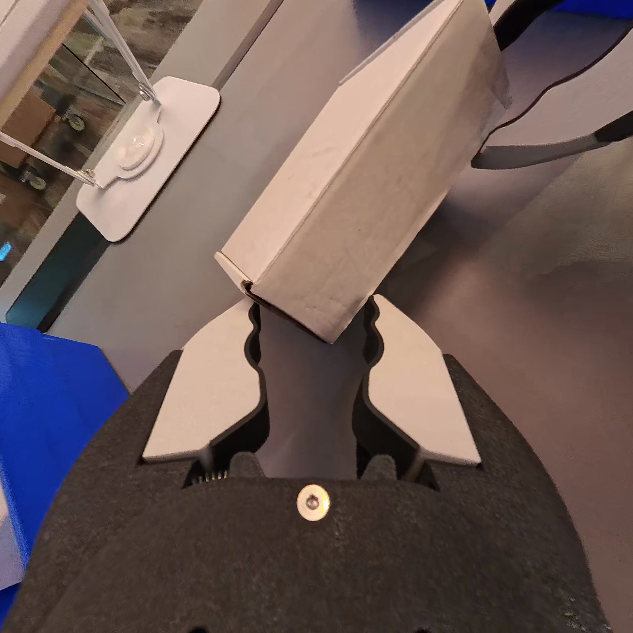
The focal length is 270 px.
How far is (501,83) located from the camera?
0.398ft

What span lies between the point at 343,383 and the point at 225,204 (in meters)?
0.214

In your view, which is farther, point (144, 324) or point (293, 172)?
point (144, 324)

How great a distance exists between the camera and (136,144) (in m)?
0.342

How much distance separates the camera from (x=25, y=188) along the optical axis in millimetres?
2190

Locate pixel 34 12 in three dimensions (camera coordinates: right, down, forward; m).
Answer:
(-0.198, -0.213, 0.186)

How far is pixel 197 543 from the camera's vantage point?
4.4 cm

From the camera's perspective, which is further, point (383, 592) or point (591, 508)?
point (591, 508)

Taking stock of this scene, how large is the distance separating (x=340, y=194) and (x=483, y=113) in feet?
0.271

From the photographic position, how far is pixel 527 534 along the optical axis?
49 mm

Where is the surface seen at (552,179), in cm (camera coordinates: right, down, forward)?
(14.7, -8.5, 16.5)

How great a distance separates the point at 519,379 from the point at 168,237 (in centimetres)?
33.3

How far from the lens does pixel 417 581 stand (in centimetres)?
4.1

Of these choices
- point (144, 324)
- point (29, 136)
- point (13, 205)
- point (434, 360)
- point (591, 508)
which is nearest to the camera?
point (434, 360)

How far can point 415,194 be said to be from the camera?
4.80 inches

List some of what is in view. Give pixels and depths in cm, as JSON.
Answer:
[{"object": "blue bin", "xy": [44, 411], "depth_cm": 17.4}, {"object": "shut white mailer box", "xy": [359, 164], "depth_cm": 10.7}, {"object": "grey table", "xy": [513, 325], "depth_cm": 15.4}]

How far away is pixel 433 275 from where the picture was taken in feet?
0.582

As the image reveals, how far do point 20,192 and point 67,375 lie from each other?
123.96 inches
